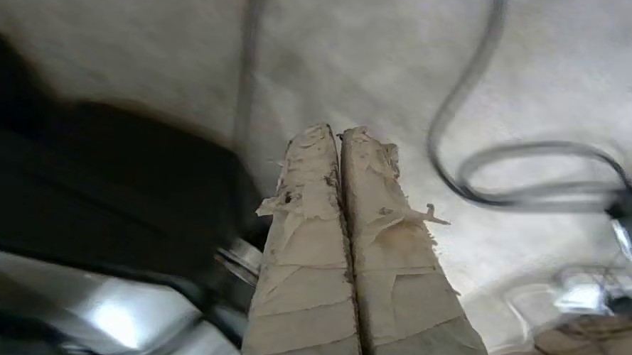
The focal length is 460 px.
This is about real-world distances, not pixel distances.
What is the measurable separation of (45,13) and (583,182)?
1.985 ft

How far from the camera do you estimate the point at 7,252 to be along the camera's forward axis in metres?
0.241

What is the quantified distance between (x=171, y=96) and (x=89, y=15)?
10.4 cm

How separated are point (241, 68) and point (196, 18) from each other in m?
0.061

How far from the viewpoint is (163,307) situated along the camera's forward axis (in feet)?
1.001

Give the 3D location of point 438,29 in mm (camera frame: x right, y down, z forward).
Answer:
(107, -131, 404)

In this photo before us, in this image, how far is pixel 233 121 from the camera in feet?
1.574

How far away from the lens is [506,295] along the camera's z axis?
28.93 inches

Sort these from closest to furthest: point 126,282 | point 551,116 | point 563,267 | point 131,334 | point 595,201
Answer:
1. point 126,282
2. point 131,334
3. point 551,116
4. point 595,201
5. point 563,267

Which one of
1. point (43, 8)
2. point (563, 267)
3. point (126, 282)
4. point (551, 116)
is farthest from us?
point (563, 267)

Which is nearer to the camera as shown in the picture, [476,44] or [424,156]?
[476,44]

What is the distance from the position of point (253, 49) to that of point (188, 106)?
0.326 feet

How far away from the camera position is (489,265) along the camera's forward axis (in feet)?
2.215

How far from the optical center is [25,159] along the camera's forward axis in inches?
10.81

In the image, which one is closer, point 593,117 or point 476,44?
point 476,44

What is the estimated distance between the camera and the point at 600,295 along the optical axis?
0.727 meters

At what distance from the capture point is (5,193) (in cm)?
25.5

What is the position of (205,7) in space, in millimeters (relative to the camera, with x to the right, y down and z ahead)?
(-96, -148, 389)

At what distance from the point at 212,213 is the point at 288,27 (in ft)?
0.580

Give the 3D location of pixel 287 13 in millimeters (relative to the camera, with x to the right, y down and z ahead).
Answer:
(-26, -143, 392)

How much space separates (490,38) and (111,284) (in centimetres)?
36.5

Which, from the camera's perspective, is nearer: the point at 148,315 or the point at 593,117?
the point at 148,315

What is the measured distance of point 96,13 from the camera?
15.45 inches
